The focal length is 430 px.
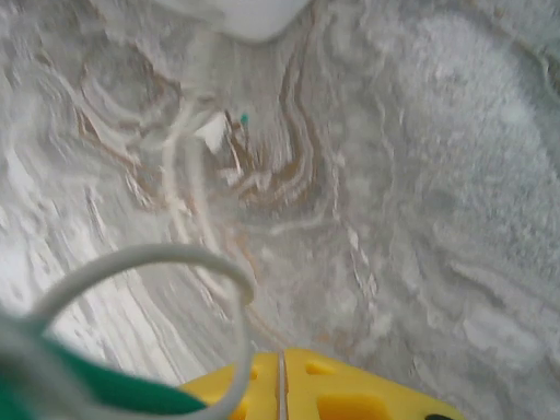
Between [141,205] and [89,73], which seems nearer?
[141,205]

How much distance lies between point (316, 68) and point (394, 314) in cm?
11.2

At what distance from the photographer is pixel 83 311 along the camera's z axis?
0.145 meters

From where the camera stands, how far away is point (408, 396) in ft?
0.229

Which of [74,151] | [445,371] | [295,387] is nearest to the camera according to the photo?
[295,387]

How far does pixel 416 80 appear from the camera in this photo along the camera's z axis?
18.5cm

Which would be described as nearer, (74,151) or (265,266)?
(265,266)

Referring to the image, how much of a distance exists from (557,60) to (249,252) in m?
0.159

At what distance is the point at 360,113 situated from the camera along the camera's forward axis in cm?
17.8

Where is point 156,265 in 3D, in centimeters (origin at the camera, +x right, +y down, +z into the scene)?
(-4.4, 2.0, 15.2)

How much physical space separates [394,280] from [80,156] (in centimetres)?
13.3

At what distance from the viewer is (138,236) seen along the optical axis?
15.7 centimetres

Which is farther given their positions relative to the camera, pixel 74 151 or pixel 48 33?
pixel 48 33

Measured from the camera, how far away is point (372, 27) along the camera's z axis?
7.94 inches

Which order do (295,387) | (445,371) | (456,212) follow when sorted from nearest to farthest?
(295,387)
(445,371)
(456,212)

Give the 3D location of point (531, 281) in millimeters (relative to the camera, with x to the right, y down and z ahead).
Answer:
(84, 24, 143)

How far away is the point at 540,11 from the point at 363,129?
0.366 ft

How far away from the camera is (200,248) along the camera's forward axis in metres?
0.151

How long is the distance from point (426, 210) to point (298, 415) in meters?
0.110

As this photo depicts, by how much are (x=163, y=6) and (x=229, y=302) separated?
0.157 m

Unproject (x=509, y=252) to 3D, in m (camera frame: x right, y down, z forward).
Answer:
(0.079, 0.015, 0.148)

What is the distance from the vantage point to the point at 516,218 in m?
0.154

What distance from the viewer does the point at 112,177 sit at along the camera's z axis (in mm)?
170
